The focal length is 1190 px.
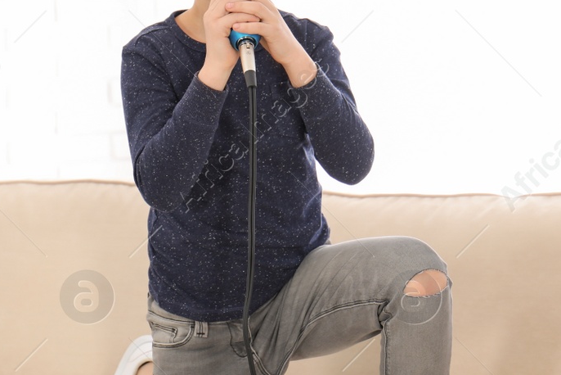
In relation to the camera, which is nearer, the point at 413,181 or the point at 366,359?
the point at 366,359

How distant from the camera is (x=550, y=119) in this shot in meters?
2.61

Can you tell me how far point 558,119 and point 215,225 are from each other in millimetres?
1133

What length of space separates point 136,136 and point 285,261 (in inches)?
11.0

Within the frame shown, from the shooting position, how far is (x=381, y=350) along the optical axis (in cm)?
171

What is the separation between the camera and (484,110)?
273 cm

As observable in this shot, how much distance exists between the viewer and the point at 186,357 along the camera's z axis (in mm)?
1724

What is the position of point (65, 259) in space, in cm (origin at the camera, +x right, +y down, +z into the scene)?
(-39, 13, 217)

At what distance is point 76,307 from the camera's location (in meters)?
2.15

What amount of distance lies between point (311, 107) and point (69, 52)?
1.78 metres

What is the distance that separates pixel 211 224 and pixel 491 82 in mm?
1181

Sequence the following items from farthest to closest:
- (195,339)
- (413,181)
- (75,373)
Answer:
(413,181) > (75,373) > (195,339)

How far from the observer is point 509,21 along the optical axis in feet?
8.71

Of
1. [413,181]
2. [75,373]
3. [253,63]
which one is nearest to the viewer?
[253,63]

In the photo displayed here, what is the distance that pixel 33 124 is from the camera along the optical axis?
3.23 m

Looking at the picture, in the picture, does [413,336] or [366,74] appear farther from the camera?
[366,74]

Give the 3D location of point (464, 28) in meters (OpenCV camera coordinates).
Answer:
(0.42, -0.37, 2.74)

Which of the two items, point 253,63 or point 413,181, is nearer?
point 253,63

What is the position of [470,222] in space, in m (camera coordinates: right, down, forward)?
(0.32, 0.06, 2.01)

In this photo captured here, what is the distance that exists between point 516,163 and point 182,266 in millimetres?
1172

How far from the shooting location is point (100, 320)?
2140mm

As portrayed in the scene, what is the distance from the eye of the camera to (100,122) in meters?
3.32

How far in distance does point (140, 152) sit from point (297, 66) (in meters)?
0.25
